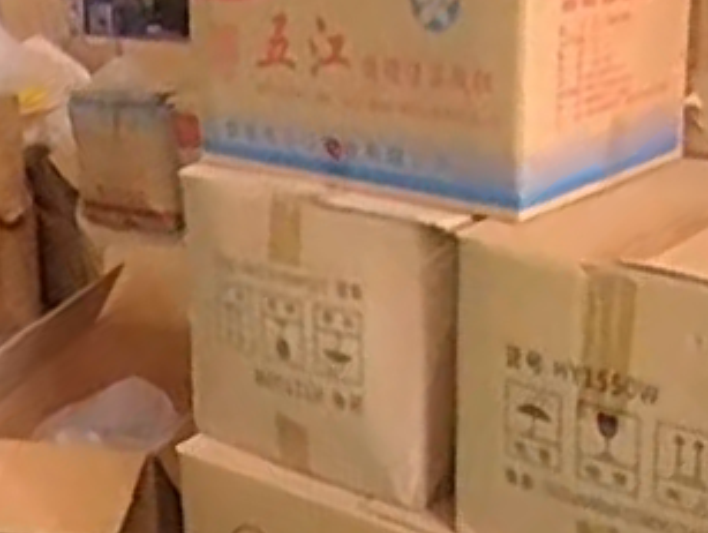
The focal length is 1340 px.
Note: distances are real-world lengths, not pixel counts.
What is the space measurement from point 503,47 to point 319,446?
0.62 metres

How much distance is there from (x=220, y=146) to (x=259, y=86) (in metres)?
0.14

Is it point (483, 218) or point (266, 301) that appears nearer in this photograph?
point (483, 218)

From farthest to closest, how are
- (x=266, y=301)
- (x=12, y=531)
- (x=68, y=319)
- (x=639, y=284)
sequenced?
(x=68, y=319) > (x=12, y=531) > (x=266, y=301) > (x=639, y=284)

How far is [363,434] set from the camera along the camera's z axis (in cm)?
178.7

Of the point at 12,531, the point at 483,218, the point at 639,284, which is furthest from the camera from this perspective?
the point at 12,531

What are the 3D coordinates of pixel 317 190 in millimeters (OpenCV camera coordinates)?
(-49, -101, 1762)

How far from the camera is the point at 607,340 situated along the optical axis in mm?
1530

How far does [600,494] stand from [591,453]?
0.05 meters

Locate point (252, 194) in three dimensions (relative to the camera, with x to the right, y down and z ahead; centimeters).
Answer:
(-13.8, -9.7, 181.6)

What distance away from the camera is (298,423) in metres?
1.86

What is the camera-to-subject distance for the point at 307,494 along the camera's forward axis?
183.9cm

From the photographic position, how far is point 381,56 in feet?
5.47

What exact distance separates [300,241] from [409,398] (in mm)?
253

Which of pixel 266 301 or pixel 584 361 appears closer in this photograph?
pixel 584 361

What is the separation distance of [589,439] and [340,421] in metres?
0.37

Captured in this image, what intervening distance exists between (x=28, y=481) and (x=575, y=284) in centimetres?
113.2

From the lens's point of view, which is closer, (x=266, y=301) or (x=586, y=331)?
(x=586, y=331)

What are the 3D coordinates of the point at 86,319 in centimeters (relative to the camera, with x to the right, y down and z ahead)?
(-56.1, 11.1, 279.9)

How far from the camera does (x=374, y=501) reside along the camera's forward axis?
1.80m

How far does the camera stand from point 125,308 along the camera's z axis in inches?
113.39

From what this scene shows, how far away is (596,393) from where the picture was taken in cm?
155.9

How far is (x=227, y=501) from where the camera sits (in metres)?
1.94
